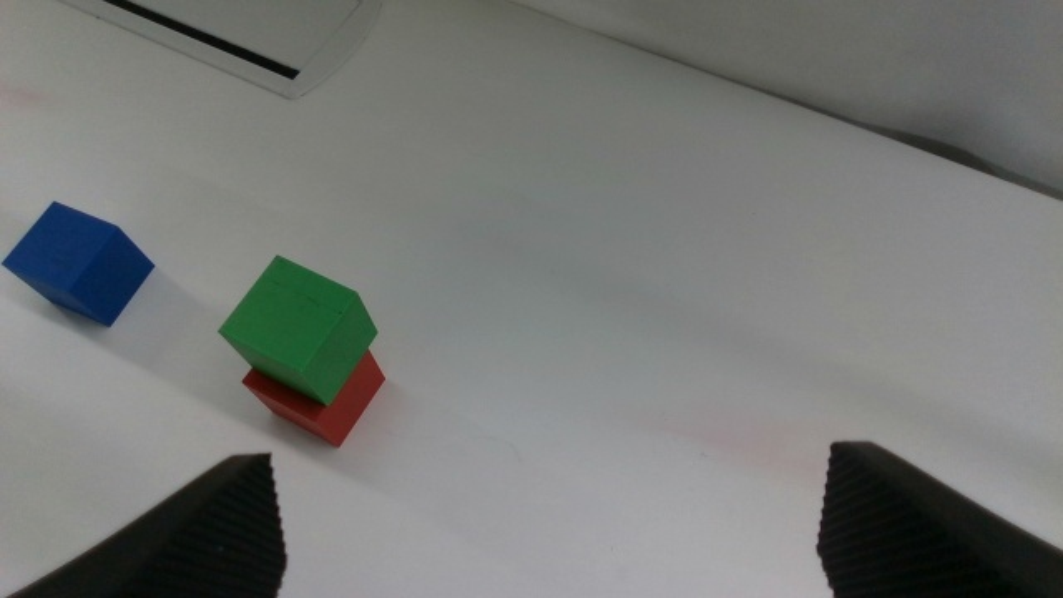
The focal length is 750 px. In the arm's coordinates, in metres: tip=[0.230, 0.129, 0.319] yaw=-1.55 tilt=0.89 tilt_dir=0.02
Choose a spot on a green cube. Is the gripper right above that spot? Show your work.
Green cube: at (296, 326)
Spot straight below the gripper: below the picture
Gap right in the picture ≈ -0.126 m
Gap up in the picture ≈ 0.150 m
Picture right, in the arm's axes = (cos(yaw), sin(yaw)) = (cos(-1.55), sin(-1.55)) = (0.021, -1.000)
Picture up, in the arm's axes = (-sin(yaw), cos(yaw)) = (1.000, 0.021)
Move = gap right * picture right + gap up * picture up = -0.126 * (0.021, -1.000) + 0.150 * (1.000, 0.021) = (0.147, 0.129) m
Target = tip + move = (0.230, 0.129) + (0.147, 0.129) = (0.377, 0.258) m
Length of the move = sqrt(0.147^2 + 0.129^2) = 0.196 m
Lined up (within 0.02 m)? 0.196 >= 0.02, so no
